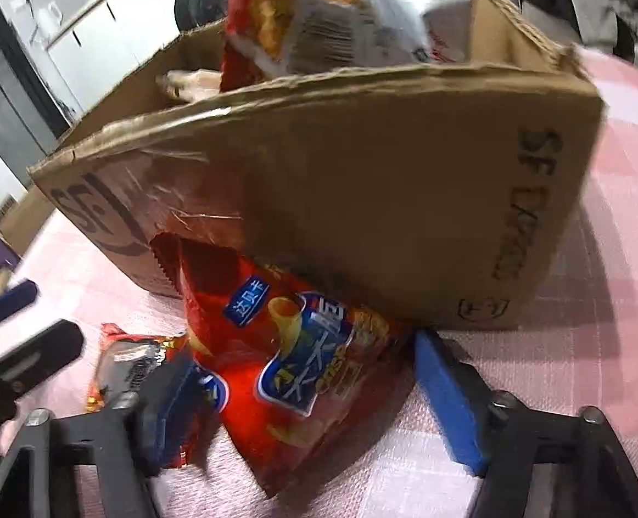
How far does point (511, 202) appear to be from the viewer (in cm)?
7.6

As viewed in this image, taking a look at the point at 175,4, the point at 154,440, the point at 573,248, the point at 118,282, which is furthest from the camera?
the point at 175,4

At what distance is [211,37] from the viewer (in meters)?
0.215

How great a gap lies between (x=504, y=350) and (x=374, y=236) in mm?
87

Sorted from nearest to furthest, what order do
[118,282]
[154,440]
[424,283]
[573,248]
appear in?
[154,440]
[424,283]
[573,248]
[118,282]

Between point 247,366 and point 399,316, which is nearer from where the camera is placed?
point 247,366

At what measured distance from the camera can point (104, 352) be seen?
15.9 cm

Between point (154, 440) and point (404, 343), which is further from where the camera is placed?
point (404, 343)

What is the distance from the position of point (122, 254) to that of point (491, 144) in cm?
17.7

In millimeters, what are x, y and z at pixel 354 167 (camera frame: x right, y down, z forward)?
(9, -22, 80)

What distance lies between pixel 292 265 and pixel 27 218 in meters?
1.560

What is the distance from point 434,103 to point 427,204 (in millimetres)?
29

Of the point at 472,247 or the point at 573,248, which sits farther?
the point at 573,248

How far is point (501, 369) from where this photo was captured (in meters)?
0.126

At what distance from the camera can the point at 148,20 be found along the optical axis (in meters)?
1.538

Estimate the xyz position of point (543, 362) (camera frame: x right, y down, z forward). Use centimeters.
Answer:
(10.0, 4.7, 12.1)

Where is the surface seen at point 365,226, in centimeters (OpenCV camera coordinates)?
(1.3, -0.9, 9.7)

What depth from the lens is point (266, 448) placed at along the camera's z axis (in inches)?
3.84

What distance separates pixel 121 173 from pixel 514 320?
165 mm

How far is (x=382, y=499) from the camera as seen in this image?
0.108m

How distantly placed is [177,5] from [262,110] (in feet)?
6.693

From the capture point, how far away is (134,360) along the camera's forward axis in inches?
5.79

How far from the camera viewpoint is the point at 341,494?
0.372 ft
